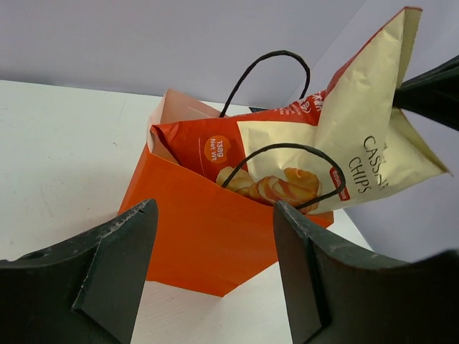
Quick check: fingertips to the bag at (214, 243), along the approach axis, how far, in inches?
2.8 in
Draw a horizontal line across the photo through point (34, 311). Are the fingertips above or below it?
above
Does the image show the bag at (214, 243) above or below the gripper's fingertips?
below
